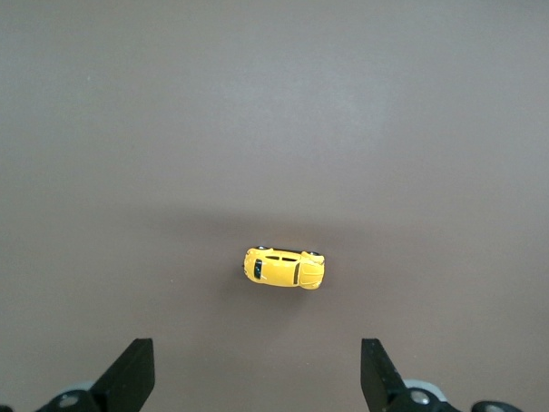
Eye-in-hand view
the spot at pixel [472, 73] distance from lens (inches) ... 17.1
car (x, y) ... [286, 269]
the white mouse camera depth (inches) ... Not in this picture
